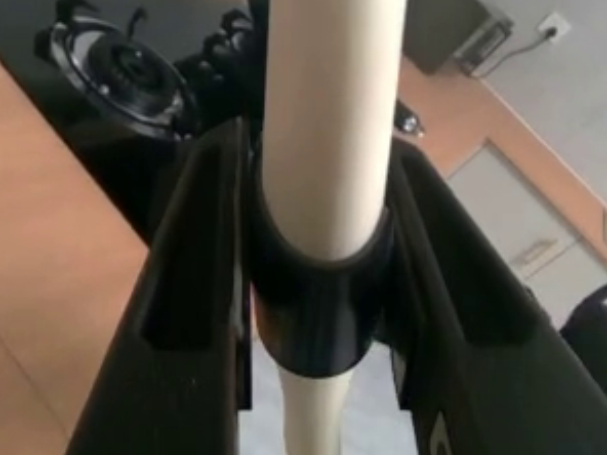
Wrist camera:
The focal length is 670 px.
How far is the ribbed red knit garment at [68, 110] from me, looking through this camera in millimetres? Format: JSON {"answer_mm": null}
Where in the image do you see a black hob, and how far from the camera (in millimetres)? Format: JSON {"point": [119, 70], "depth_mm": 742}
